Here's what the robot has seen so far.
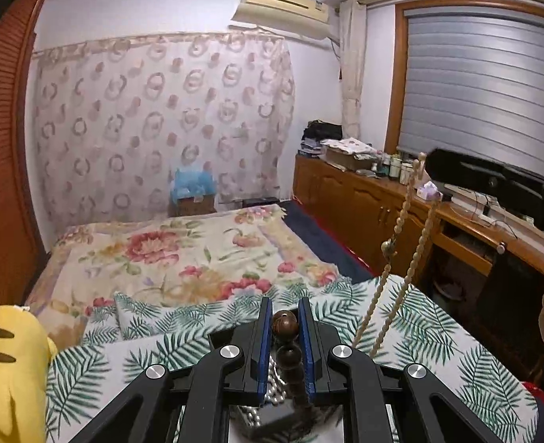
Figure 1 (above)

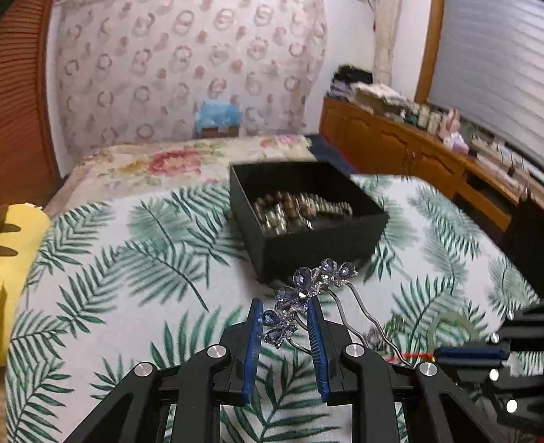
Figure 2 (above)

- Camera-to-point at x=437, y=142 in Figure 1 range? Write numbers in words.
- one hundred forty-four centimetres
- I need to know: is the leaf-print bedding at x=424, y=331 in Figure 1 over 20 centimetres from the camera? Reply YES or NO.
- YES
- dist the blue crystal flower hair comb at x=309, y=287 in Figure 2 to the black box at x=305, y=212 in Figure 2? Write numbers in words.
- sixteen centimetres
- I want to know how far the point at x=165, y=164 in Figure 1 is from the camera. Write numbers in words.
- one hundred eighty-three centimetres
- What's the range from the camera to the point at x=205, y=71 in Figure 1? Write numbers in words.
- one hundred sixty-six centimetres
